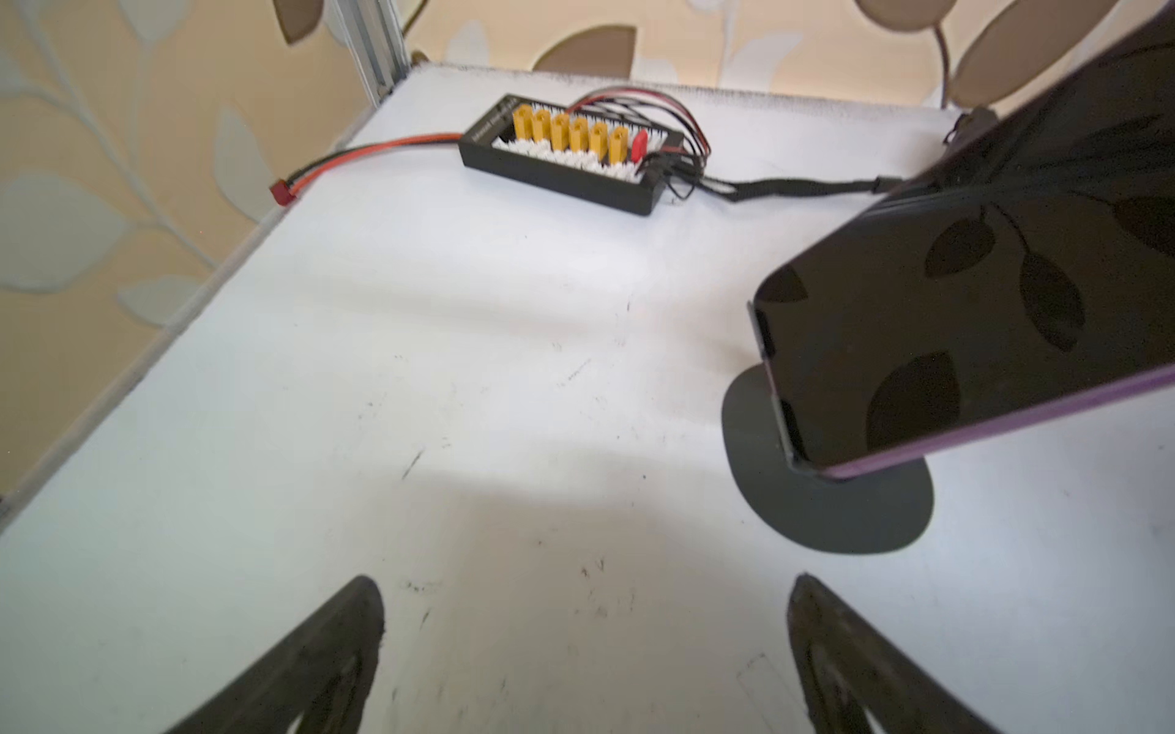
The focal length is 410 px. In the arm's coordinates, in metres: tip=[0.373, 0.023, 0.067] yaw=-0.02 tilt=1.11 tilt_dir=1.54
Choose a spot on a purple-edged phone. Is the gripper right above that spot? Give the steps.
Purple-edged phone: pixel (977, 312)
Going straight down, the gripper lands at: (581, 633)
Gap right in the image ≈ 0.094 m
Gap up in the image ≈ 0.051 m
Image right, in the arm's axes = (cos(yaw), sin(yaw)) = (cos(-0.02), sin(-0.02)) = (1.000, -0.020)
Image up, in the arm's axes = (-sin(yaw), cos(yaw)) = (0.020, 1.000)
Move = gap right × image right + gap up × image up = 0.094 × (1.000, -0.020) + 0.051 × (0.020, 1.000) = (0.095, 0.049) m
Target = tip + move = (0.373, 0.023) + (0.095, 0.049) = (0.468, 0.072) m
Distance to move = √(0.095² + 0.049²) = 0.107 m
Lined up (within 0.02 m)? 0.107 ≥ 0.02, so no
